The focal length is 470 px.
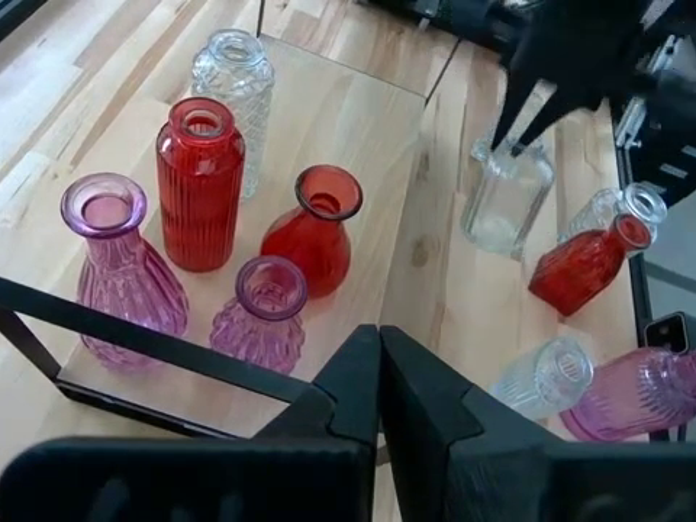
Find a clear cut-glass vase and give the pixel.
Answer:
(229, 84)

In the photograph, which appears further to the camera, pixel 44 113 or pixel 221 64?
pixel 44 113

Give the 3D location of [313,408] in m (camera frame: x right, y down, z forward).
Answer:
(-0.005, 0.021, 0.066)

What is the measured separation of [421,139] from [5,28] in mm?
460

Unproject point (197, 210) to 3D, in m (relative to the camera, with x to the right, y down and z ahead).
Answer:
(-0.093, -0.031, 0.290)

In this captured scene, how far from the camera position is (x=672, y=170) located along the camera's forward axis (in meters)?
0.785

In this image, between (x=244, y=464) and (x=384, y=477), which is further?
(x=384, y=477)

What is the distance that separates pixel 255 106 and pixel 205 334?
0.161 m

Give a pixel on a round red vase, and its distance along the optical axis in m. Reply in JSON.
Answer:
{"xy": [324, 229], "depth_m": 0.305}

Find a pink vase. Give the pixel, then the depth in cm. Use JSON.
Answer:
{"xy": [122, 273], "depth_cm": 23.6}

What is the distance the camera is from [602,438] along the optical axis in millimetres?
407

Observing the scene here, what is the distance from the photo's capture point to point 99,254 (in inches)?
8.59

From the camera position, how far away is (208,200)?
0.284 metres

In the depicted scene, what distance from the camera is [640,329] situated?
1.649ft

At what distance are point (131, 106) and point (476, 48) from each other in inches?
19.37

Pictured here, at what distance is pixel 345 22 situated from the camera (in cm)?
64.2

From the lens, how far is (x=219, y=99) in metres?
0.298

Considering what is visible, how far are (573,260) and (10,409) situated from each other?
48.0 cm

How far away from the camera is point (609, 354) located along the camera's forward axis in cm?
47.9

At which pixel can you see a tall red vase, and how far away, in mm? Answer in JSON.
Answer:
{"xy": [199, 183], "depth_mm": 268}

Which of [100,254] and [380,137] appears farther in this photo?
[380,137]
